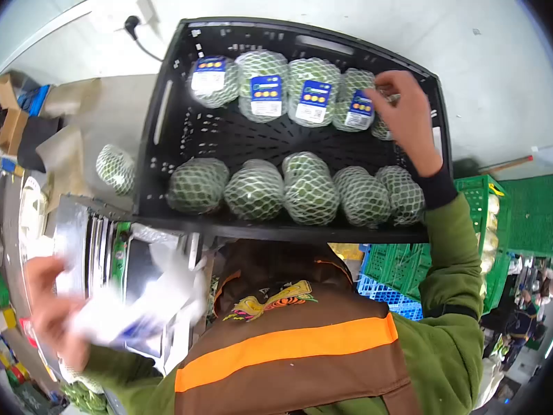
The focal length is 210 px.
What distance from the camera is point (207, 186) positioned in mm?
346

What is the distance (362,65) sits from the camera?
380mm

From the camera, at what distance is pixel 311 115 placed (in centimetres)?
42.7

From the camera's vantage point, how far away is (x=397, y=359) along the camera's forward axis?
13.4cm

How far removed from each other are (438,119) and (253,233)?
477mm

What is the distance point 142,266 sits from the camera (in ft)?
1.551

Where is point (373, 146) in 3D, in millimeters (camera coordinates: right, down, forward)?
(279, -172, 542)

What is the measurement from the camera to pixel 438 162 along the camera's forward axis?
23.2cm

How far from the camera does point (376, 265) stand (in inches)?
47.34

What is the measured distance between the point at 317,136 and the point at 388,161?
23.0cm

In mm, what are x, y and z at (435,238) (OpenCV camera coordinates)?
(255, 51, 266)

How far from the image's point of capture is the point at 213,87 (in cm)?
35.3

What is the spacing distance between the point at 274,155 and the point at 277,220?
0.612ft

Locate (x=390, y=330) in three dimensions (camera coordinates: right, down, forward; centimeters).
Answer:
(11.9, 12.8, 16.8)

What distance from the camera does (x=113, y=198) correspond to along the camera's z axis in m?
0.543

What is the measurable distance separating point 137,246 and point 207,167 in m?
0.326

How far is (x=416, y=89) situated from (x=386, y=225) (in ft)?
0.941
